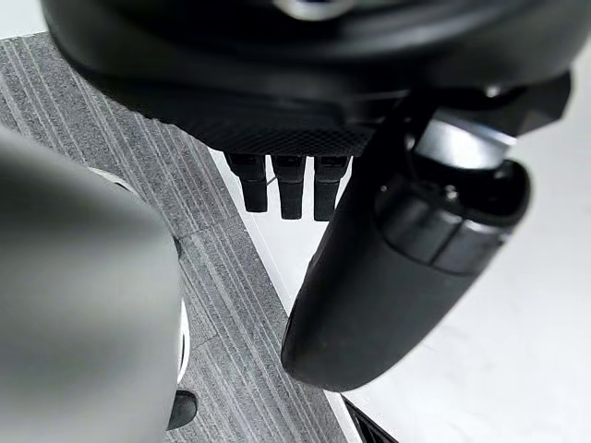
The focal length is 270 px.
camera to the point at <172, 187> longer than camera to the point at <466, 317>? Answer yes or no.
Yes.
The point at <172, 187> to the point at <316, 310>, how far, in cm? Digits only.
57.9
For this image, determine the depth of the point at <577, 169>. Use cm. Digits only.
10.3
What's the as-the-crow-flies distance from the point at <466, 317> to the point at <395, 341>, in cm? Digits only.
15.6
Is the point at <395, 341> more remote from the camera than the point at <189, 172>? Answer yes or no.
No.
Which is nearest the camera out of the point at <316, 310> and the point at <7, 304>?
point at <316, 310>
What is the Euclidean distance between the point at <577, 169> and the point at <7, 304>, in cm? Digits only.
19.6
